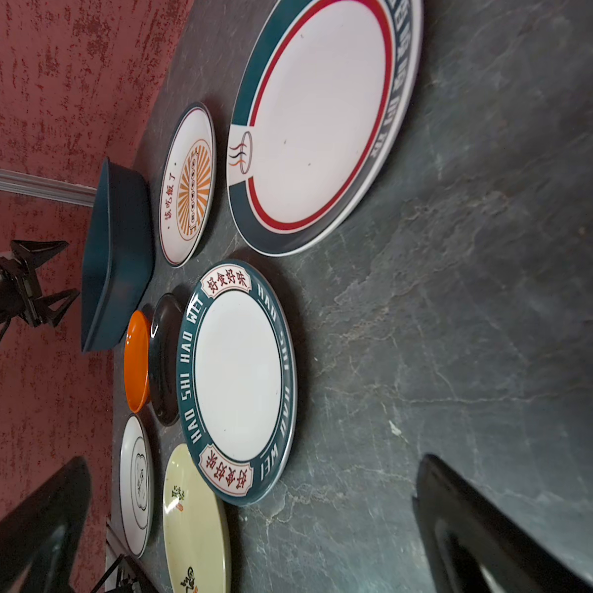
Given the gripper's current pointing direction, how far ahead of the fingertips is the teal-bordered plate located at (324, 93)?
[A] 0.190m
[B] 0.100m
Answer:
[A] 0.190m
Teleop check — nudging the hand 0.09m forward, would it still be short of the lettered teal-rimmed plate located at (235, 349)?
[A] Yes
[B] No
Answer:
[A] Yes
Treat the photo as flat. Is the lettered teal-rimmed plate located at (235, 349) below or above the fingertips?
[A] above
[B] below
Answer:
[A] above
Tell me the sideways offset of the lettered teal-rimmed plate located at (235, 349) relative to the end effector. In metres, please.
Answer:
left 0.008m
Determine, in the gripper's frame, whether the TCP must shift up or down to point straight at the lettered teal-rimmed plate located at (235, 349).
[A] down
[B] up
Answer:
[A] down
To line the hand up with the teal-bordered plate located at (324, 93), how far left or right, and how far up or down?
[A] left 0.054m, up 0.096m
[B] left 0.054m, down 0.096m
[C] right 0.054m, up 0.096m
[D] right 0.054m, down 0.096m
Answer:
[C] right 0.054m, up 0.096m
